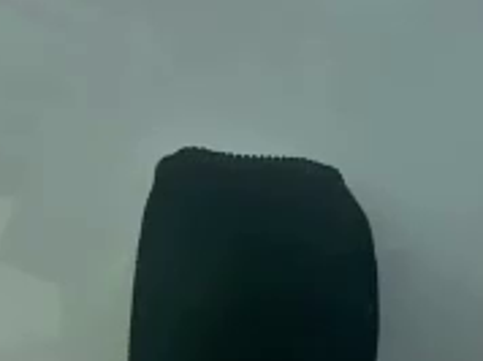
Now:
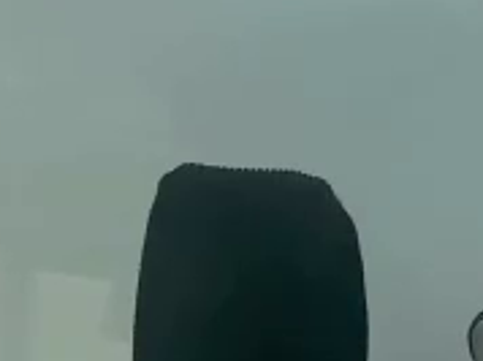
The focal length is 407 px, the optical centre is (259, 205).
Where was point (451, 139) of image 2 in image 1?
out of view
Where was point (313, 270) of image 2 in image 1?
on the gripper
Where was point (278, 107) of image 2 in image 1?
out of view
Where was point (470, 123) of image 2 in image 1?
out of view
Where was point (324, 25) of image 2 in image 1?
out of view
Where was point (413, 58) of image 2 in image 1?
out of view
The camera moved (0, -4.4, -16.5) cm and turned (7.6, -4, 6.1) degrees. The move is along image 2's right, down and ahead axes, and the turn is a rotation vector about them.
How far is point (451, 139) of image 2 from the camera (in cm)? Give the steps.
Match in image 1: out of view, so can't triangulate
Estimated depth ≈ 38.9 cm
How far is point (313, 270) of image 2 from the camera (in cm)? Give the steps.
Match in image 1: it moves with the camera, so can't triangulate
Estimated depth ≈ 10.8 cm
